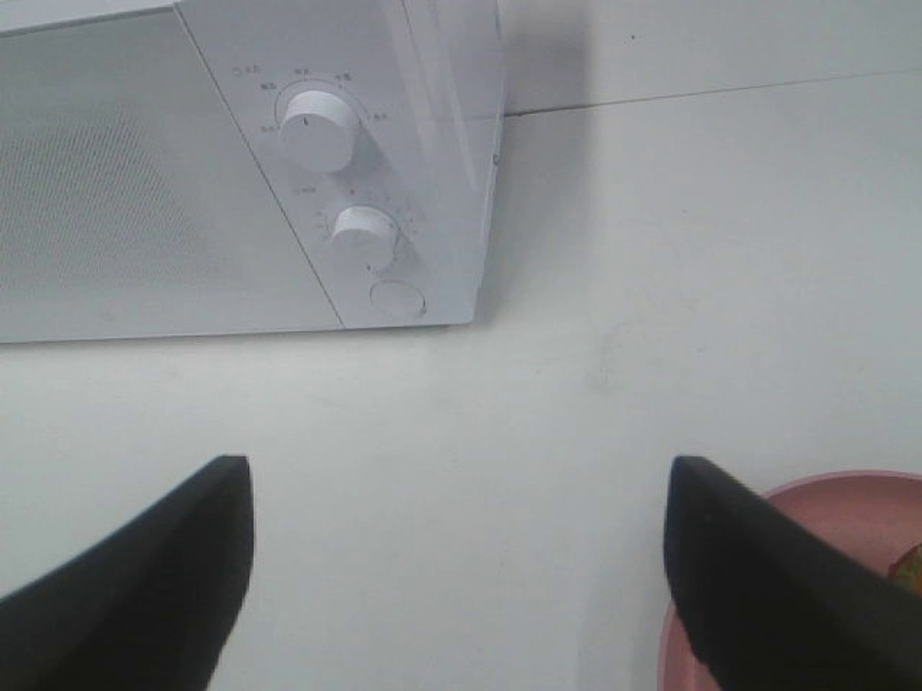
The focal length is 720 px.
**Question:** Along the direction of approach, how far does the burger located at (908,565) lie ahead of the tips?
Options: 0.14m | 0.29m
**Answer:** 0.14m

**Question:** Along the direction of approach, how far does the pink plate located at (852,504) lie ahead of the tips?
Options: 0.13m | 0.20m | 0.08m
**Answer:** 0.20m

**Question:** camera view, up or down, to get the fingers pointed at the burger located at (908,565)
Options: up | down
**Answer:** down

**Question:** To get my fingers lined up with the burger located at (908,565), which way and how far do I move sideways?
Options: left: 0.19m | right: 0.19m
**Answer:** right: 0.19m

**Question:** Left/right offset of the pink plate located at (852,504) with respect to the end effector?
Options: left: 0.20m | right: 0.20m
**Answer:** right: 0.20m

